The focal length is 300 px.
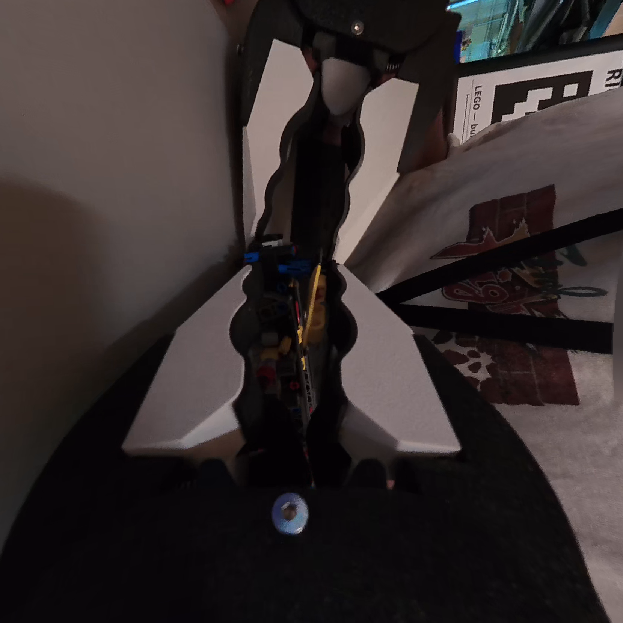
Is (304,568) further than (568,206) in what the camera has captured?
No

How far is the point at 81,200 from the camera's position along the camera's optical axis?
0.091 m

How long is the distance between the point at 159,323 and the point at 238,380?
0.066 m

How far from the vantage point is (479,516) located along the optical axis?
0.182ft

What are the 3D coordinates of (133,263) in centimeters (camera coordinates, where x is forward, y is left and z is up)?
(11.0, 6.8, 1.8)

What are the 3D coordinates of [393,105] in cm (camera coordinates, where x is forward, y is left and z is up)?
(14.6, -3.9, 9.9)

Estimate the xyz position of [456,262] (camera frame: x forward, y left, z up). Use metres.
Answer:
(0.219, -0.101, 0.035)

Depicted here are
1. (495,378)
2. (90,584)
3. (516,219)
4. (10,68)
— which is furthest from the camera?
(516,219)

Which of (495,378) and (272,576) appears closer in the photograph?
(272,576)

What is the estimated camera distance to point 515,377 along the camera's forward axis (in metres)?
0.179

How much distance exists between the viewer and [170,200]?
0.413 ft

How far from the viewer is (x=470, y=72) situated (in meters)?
0.616

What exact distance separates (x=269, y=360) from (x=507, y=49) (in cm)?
698.6

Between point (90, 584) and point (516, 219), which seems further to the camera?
point (516, 219)

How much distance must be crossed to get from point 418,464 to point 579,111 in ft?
1.083

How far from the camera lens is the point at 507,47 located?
4.855m

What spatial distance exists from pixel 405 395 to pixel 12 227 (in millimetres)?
111

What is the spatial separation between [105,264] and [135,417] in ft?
0.198

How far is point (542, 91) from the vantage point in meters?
0.592

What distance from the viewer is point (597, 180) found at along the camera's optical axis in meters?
0.203

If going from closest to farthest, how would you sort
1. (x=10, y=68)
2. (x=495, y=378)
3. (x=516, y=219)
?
(x=10, y=68)
(x=495, y=378)
(x=516, y=219)

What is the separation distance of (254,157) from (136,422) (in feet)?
0.435

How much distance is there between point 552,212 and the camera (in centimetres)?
20.6
